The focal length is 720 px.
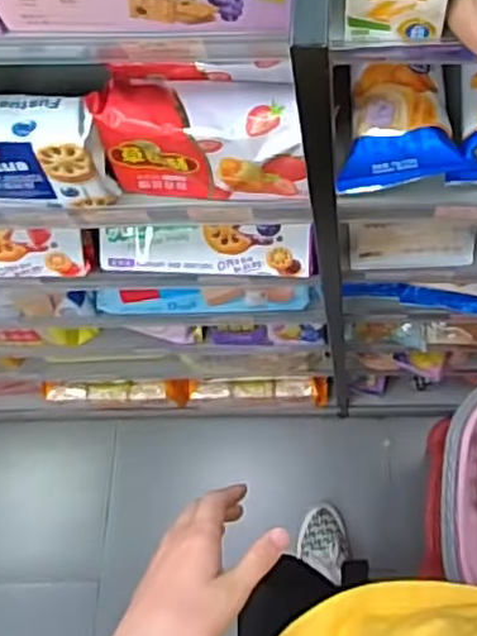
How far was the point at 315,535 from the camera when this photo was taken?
1.571 m

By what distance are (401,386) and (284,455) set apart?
1.319ft

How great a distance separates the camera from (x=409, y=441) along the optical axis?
1654mm

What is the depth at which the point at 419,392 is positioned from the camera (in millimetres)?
1500

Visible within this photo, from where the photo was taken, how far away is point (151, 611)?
21.58 inches

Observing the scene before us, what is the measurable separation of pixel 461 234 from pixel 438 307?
19.1 cm

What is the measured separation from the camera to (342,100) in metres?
0.613

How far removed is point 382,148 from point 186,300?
431 millimetres

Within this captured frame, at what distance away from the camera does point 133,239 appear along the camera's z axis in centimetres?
76.6

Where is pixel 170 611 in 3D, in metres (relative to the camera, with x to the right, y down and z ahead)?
(-0.041, 0.193, 0.547)

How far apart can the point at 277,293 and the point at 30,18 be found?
50.9cm

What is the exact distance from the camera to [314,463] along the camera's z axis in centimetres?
176.7

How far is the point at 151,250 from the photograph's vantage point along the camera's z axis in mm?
773

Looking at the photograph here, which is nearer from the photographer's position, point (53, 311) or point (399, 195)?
point (399, 195)

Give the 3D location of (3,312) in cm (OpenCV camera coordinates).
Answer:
(-29.4, -1.5, 99.6)

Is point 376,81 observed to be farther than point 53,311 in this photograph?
No

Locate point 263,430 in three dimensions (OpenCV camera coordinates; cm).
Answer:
(7.0, 25.7, 180.2)

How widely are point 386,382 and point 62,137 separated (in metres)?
1.095

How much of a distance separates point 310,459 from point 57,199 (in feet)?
4.176

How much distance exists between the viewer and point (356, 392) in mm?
1542
